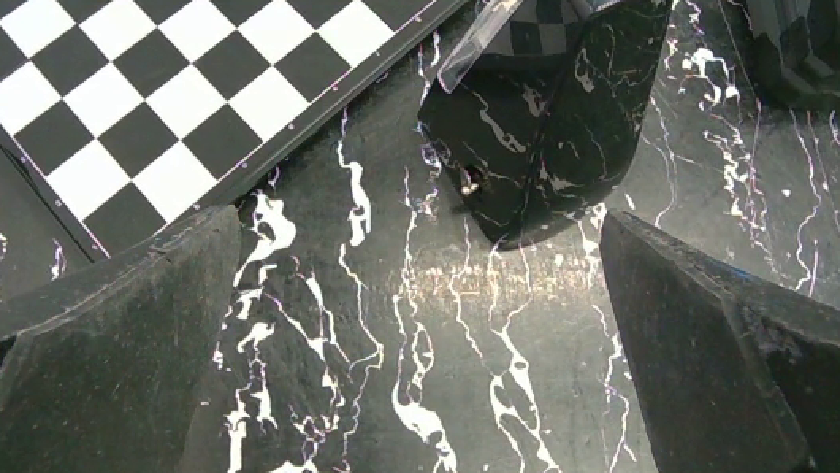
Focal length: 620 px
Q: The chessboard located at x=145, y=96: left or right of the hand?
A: Left
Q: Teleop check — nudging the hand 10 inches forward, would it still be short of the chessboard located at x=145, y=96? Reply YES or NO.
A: NO
